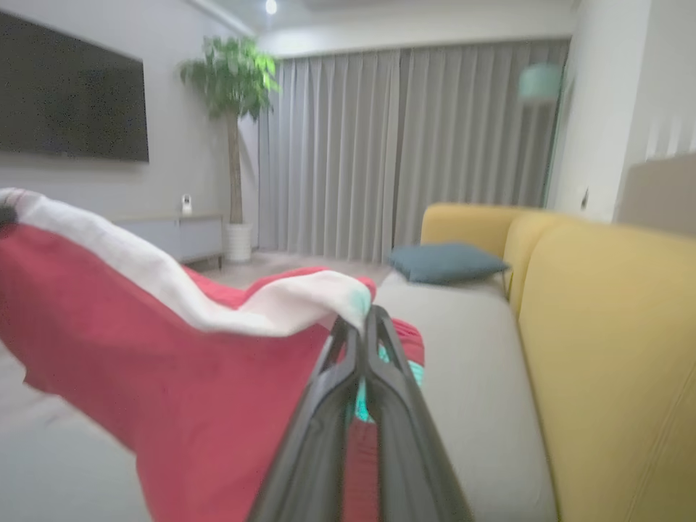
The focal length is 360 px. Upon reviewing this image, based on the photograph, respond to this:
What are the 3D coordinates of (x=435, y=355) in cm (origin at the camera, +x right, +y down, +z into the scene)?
(20.7, 22.4, 82.4)

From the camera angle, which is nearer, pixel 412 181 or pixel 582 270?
pixel 582 270

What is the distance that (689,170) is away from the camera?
91.1 centimetres

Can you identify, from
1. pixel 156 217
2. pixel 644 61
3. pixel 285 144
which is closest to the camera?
pixel 644 61

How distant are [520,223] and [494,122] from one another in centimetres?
180.1

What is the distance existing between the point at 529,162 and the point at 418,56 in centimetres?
143.9

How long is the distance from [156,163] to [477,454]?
313.1 cm

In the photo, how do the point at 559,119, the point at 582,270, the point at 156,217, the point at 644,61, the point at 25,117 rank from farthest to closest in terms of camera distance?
the point at 559,119, the point at 156,217, the point at 25,117, the point at 644,61, the point at 582,270

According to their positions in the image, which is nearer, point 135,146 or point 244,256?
point 135,146

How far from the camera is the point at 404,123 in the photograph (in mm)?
3606

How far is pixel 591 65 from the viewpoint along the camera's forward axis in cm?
215.3

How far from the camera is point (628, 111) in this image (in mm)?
1426

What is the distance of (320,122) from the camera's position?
387.0 cm

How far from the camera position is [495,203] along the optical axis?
134.55 inches

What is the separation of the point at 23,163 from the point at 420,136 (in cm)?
303.8

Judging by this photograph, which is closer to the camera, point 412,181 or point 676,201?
point 676,201

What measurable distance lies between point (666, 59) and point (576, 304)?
4.322ft

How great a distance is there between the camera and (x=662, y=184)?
1067 mm

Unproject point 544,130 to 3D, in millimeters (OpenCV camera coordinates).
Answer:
(1747, -1159, 3196)

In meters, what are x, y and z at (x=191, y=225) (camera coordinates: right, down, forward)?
(-1.249, -0.282, 2.902)

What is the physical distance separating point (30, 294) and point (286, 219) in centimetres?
407.0

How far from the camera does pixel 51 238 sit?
0.214 m

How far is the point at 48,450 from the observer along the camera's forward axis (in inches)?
18.68
